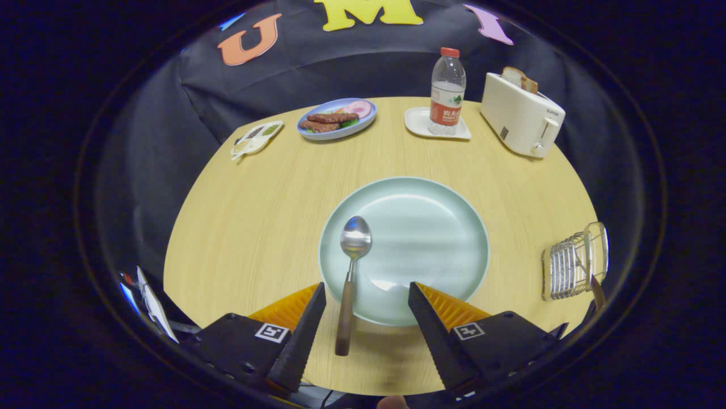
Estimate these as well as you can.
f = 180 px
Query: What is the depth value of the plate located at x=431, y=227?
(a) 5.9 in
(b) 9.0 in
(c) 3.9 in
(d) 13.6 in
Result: b
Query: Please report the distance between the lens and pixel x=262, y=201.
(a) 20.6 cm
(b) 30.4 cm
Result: b
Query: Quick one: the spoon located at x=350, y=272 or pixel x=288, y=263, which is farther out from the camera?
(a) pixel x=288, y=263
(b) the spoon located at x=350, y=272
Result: a
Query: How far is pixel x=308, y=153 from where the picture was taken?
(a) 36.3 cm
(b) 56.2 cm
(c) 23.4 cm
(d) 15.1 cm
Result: a
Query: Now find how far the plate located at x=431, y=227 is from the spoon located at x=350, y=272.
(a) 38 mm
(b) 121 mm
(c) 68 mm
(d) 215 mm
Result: b
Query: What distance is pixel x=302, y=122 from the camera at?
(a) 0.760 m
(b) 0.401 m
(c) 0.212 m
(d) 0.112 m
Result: b
